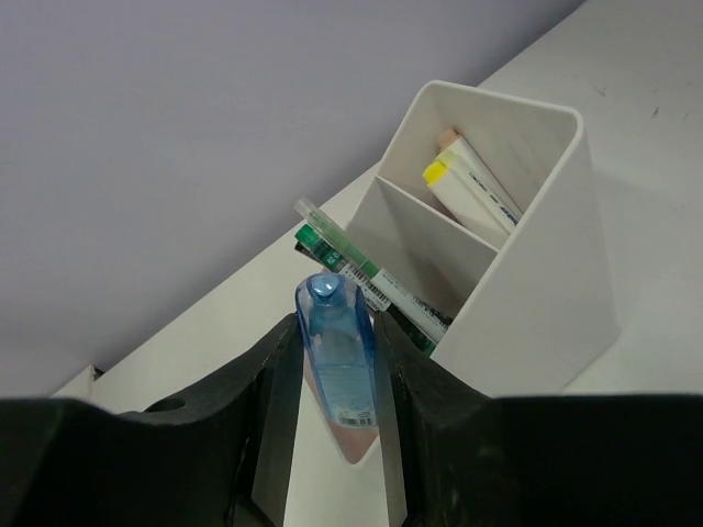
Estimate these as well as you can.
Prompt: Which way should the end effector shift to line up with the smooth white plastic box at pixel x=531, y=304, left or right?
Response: Right.

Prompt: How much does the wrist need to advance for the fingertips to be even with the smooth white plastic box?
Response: 1.6 centimeters.

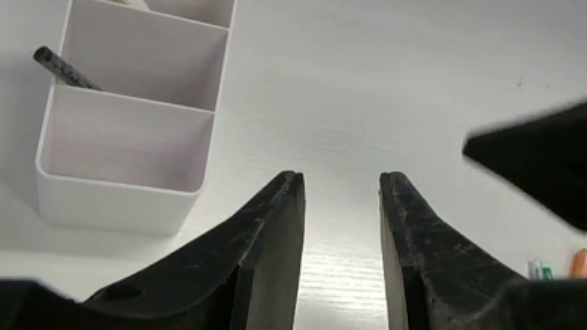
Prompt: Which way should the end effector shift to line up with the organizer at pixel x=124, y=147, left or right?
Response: Left.

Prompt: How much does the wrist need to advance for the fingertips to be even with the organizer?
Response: 14.6 centimeters.

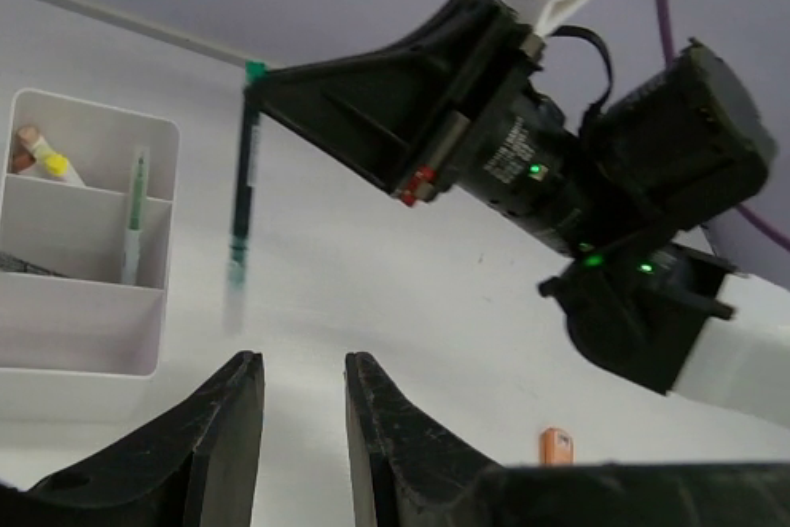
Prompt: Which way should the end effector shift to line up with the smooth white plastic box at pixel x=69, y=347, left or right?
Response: Left.

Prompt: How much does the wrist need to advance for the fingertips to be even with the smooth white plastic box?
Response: 14.0 centimeters.

